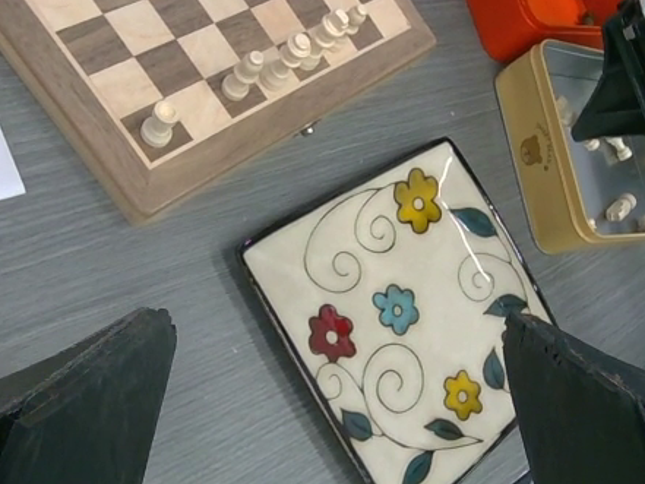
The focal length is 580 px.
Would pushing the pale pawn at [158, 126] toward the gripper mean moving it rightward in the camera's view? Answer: Yes
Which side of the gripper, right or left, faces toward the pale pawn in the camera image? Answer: Left
